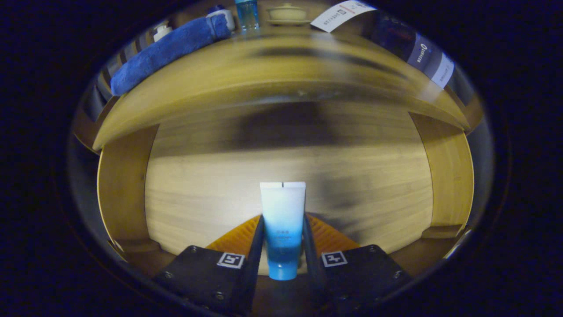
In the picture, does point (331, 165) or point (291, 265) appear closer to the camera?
point (291, 265)

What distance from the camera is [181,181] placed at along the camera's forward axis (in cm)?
16.2

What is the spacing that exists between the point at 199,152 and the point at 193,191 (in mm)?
60

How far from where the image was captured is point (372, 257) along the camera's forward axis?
52mm

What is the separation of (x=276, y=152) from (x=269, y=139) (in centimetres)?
2.3

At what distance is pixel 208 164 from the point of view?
16.8 centimetres

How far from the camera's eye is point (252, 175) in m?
0.17

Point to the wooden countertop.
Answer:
(281, 57)

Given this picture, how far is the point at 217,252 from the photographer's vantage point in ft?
0.21

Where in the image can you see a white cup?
(231,25)

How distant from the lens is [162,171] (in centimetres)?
16.4

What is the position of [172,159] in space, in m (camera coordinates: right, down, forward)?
(-0.169, -0.009, 0.169)

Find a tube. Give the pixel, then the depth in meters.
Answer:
(282, 220), 0.121 meters

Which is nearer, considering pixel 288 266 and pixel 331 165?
pixel 288 266

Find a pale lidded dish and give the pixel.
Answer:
(288, 14)

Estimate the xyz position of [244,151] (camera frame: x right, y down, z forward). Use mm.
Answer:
(-50, -19, 173)

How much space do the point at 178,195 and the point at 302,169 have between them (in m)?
0.17

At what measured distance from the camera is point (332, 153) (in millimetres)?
173

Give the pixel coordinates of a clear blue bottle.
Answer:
(247,14)

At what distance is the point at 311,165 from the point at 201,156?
0.14m

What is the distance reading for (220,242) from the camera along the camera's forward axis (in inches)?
3.28

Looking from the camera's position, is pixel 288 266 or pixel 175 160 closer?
pixel 288 266

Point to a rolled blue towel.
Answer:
(169, 48)
